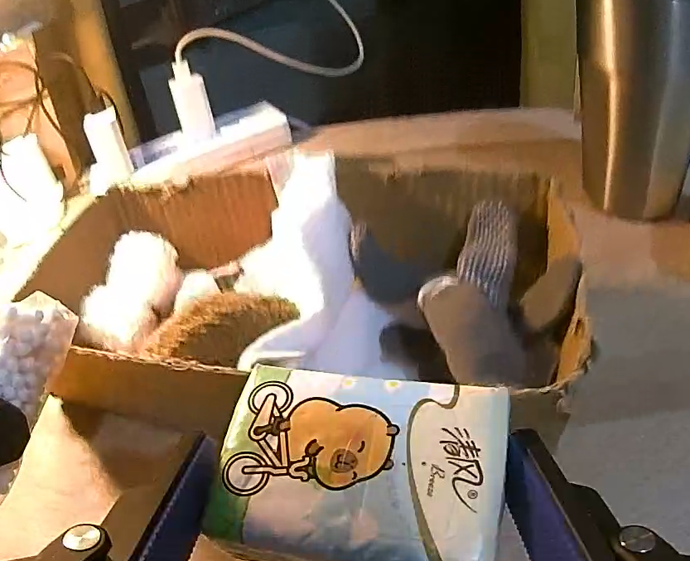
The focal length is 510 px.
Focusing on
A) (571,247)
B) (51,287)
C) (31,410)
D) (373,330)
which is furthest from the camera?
(51,287)

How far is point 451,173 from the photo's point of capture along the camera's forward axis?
0.237 meters

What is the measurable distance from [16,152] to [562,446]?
19.73 inches

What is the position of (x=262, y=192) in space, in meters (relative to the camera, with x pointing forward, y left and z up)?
(0.268, 0.044, 0.047)

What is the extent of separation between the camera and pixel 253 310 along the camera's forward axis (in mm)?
194

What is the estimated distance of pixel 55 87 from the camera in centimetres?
44.5

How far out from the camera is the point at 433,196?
245 mm

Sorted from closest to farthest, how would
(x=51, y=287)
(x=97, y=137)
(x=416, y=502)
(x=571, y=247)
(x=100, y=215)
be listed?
(x=416, y=502), (x=571, y=247), (x=51, y=287), (x=100, y=215), (x=97, y=137)

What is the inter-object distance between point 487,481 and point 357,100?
0.844 m

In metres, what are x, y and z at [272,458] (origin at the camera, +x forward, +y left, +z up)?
(0.105, 0.016, -0.039)

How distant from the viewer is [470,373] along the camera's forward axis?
17.3 cm

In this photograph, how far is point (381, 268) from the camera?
24.4 centimetres

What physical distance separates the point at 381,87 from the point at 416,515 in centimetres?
86.6

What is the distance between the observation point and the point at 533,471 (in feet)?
0.306

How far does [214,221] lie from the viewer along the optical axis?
0.287 meters

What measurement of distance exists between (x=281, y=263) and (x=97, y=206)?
145 mm

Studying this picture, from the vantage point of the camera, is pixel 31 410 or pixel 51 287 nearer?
pixel 31 410

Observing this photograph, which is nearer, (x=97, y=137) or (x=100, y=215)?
(x=100, y=215)

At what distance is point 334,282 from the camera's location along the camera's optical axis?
0.211 m

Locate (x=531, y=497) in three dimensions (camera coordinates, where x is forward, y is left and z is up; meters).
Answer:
(0.092, -0.038, -0.044)

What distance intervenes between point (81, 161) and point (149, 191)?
0.971 feet

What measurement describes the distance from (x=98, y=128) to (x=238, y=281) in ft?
0.792

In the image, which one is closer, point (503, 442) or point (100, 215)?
point (503, 442)
